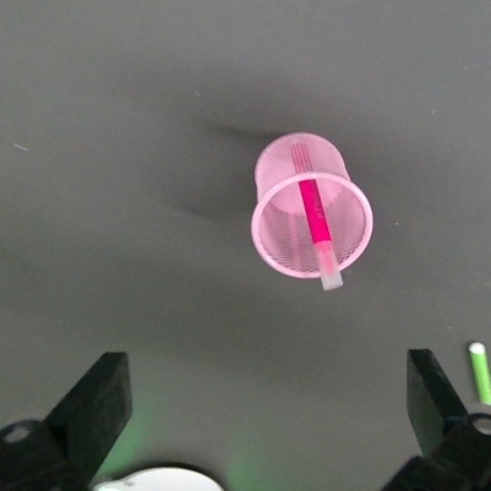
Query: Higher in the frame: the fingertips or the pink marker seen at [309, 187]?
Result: the pink marker seen at [309, 187]
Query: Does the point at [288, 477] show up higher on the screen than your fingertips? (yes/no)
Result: no
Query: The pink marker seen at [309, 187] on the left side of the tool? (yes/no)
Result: no
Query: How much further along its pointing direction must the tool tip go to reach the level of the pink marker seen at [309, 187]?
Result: approximately 187 mm
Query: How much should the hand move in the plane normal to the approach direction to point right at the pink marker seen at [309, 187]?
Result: right: 17 mm, then up: 57 mm
